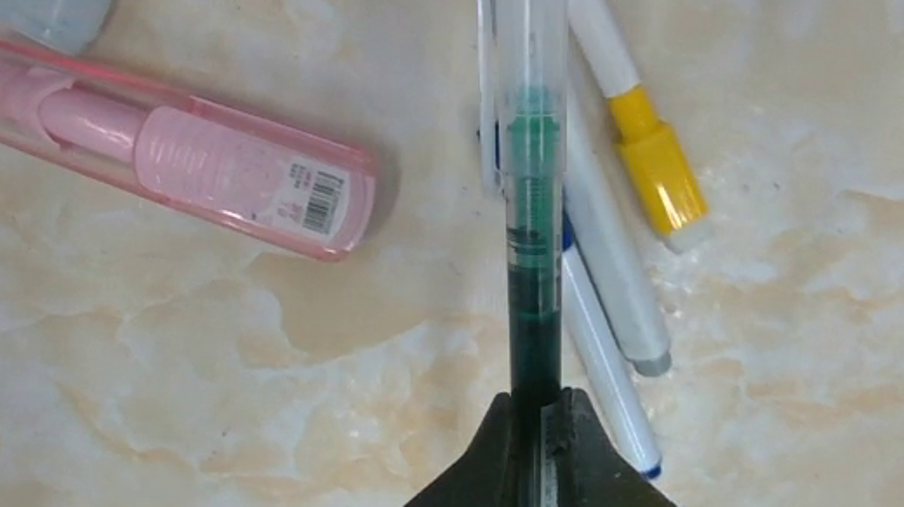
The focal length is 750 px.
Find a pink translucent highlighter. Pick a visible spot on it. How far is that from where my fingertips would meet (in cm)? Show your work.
Where the fingertips would meet: at (544, 408), depth ≈ 14.9 cm
Pink translucent highlighter: at (221, 164), depth ≈ 15.9 cm
Ahead = object depth - fingertip depth = 15.9 - 14.9 = 1.0 cm
Right of the fingertips ≈ -6.9 cm
Down from the fingertips ≈ -5.1 cm
Distance = sqrt(ahead^2 + right^2 + down^2) = sqrt(1.0^2 + (-6.9)^2 + (-5.1)^2) = 8.6 cm
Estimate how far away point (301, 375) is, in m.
0.190
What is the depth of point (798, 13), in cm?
18.0
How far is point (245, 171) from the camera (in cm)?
16.1
